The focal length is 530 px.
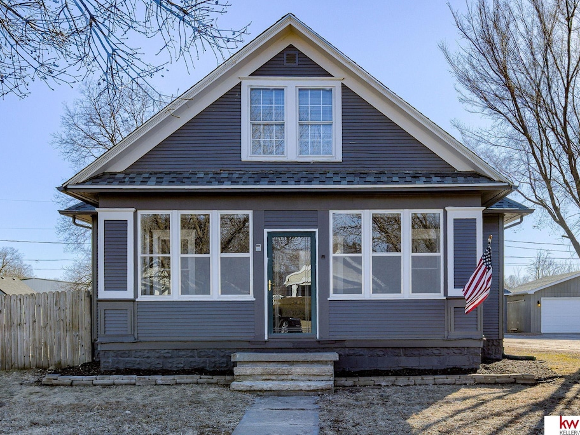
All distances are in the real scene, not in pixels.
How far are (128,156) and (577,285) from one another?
2893cm

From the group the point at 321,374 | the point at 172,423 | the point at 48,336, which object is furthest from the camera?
the point at 48,336

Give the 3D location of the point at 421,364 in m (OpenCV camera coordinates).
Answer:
(2.36, 2.63, 9.43)

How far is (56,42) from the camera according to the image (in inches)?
198

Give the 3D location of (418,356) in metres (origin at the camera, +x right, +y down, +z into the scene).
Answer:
(2.30, 2.48, 9.43)

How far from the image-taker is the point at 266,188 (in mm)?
9181

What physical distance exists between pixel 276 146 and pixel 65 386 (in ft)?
18.1

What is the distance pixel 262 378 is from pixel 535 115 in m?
9.33

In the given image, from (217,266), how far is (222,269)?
0.35ft

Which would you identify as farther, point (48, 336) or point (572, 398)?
point (48, 336)

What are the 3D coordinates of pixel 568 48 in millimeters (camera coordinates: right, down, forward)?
(6477, -3922, 12258)

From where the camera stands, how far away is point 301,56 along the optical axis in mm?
9937

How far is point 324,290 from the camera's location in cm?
948

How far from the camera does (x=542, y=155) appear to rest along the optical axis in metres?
13.2

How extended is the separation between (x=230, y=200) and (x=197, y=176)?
73cm

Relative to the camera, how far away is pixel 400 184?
919 cm

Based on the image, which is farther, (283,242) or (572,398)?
(283,242)

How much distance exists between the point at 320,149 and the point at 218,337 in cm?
391

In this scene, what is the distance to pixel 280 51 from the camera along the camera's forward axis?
9.91 metres

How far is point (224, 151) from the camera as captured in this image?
32.1ft

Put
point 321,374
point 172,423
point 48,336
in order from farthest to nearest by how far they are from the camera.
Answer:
1. point 48,336
2. point 321,374
3. point 172,423

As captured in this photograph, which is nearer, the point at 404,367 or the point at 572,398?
the point at 572,398

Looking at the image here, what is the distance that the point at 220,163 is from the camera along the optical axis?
9747 mm
